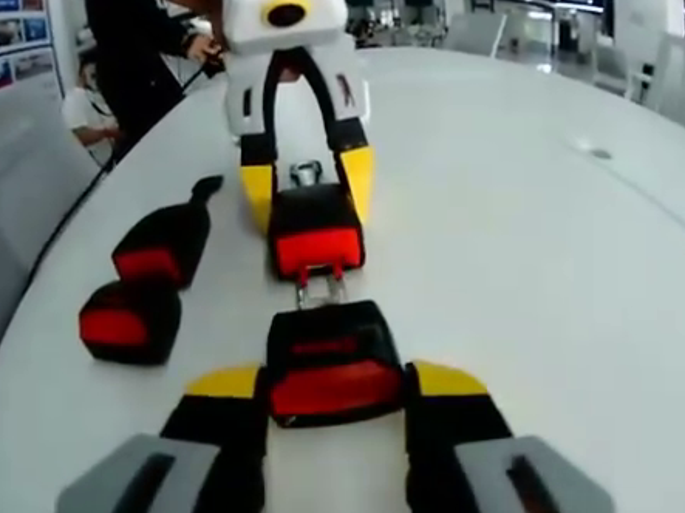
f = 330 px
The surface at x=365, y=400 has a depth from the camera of 11 cm.
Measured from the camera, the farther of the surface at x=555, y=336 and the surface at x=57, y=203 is the surface at x=57, y=203.
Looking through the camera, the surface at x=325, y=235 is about 17 cm away.
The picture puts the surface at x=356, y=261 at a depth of 18 cm.
